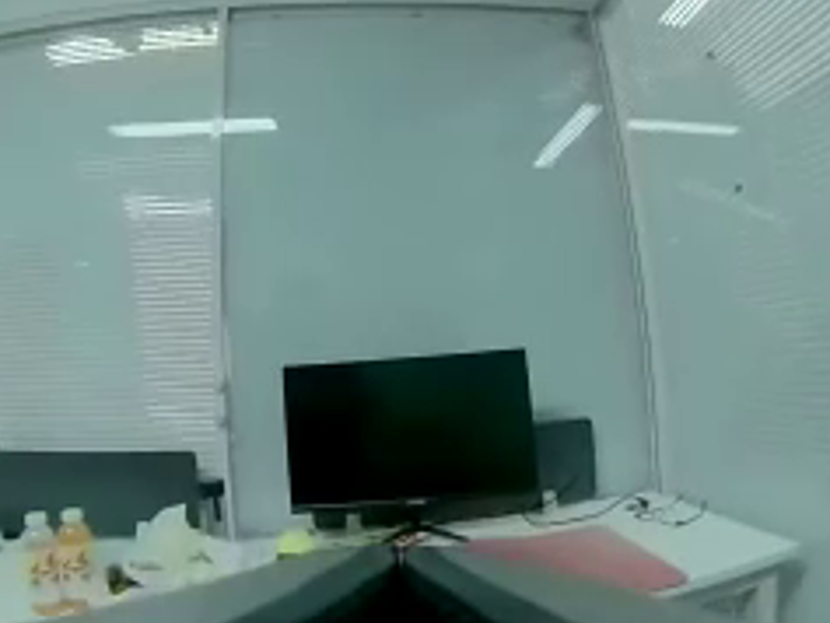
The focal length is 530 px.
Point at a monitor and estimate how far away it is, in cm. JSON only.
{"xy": [407, 432], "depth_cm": 128.4}
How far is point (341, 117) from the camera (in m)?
1.571
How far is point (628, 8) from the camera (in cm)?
148.1
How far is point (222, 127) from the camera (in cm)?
153.6
